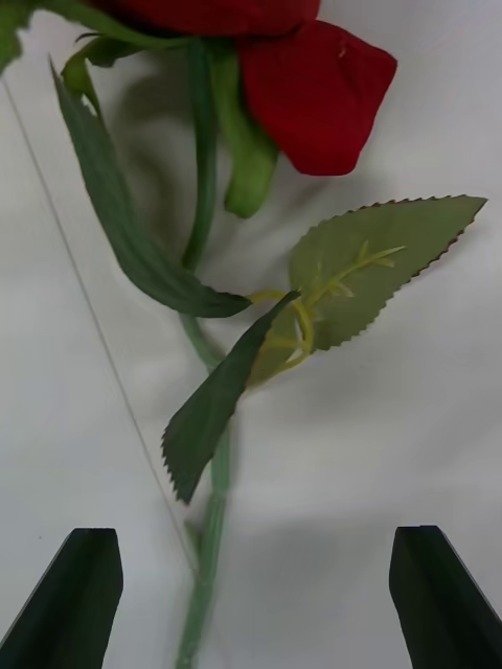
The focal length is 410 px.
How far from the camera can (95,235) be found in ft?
0.37

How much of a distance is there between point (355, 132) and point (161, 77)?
0.05 m

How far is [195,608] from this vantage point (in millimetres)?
140

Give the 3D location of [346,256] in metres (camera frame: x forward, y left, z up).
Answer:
(0.101, -0.025, 0.020)

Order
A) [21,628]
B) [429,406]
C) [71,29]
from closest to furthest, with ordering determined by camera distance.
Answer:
[21,628] < [71,29] < [429,406]

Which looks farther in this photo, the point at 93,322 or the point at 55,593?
the point at 93,322

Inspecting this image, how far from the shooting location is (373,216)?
0.10 metres

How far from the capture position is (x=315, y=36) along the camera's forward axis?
0.260 ft

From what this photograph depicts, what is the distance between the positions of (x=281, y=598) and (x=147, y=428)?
0.08m

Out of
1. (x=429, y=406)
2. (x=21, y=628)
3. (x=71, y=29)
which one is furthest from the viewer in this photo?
(x=429, y=406)

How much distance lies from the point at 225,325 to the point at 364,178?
0.06 metres

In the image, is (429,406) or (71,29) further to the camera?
(429,406)

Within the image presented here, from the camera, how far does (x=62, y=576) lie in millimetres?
84

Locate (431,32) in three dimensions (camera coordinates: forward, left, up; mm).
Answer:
(103, -47, 77)

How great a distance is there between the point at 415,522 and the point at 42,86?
168 millimetres

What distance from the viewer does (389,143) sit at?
0.11 m

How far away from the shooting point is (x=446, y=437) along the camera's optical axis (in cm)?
12.6

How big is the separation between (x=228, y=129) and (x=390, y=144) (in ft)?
0.18

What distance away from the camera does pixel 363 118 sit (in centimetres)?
8.7

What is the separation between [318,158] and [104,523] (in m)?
0.12

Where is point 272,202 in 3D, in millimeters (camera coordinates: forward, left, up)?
(112, -7, 36)

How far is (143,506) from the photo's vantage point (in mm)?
132
